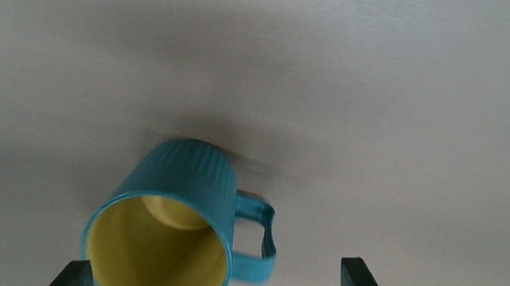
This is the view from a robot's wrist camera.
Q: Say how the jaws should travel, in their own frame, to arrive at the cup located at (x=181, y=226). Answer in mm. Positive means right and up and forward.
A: (-37, -45, 156)
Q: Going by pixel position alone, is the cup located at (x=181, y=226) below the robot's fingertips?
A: no
